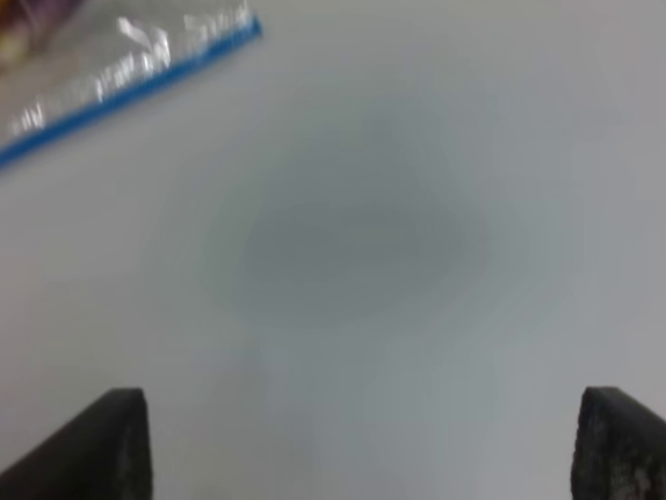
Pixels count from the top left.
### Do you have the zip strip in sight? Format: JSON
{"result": true}

